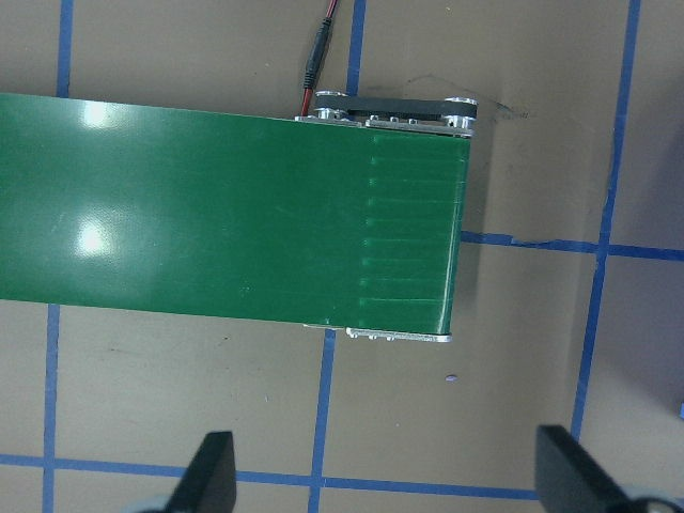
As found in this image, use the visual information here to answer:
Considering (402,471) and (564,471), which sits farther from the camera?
(402,471)

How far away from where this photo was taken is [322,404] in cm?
45.2

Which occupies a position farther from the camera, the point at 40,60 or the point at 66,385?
the point at 66,385

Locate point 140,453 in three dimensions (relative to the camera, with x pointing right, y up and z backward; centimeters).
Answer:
(-19.0, -18.4, -45.1)

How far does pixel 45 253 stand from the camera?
359mm

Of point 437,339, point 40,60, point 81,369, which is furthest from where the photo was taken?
point 81,369

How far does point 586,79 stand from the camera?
42.7 centimetres

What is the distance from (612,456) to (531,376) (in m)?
0.115

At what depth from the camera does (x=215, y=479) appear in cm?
12.4

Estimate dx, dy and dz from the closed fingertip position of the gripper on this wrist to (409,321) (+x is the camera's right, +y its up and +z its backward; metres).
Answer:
(0.036, 0.009, -0.215)

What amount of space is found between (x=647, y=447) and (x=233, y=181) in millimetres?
451

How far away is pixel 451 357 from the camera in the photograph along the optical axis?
0.451m

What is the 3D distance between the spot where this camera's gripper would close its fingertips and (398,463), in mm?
332

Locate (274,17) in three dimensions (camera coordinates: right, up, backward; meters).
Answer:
(-0.062, 0.198, -0.413)

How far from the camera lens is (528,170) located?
43.5 cm

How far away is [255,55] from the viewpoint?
41.6 cm

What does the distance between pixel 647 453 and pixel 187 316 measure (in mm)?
450

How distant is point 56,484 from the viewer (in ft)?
1.483

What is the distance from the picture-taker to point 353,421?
455mm

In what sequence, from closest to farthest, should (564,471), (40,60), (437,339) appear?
(564,471)
(437,339)
(40,60)

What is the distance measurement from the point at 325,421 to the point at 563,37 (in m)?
0.399

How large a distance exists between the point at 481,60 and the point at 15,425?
20.73 inches

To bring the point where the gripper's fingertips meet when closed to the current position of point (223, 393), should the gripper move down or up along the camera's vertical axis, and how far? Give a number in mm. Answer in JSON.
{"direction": "down", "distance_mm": 67}

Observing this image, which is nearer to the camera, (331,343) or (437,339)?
(437,339)

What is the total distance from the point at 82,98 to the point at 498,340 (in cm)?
41.9

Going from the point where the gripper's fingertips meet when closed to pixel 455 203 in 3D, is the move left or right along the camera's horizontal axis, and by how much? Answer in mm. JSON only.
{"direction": "right", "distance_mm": 69}

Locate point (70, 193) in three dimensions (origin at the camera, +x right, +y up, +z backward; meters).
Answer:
(-0.201, 0.043, -0.356)
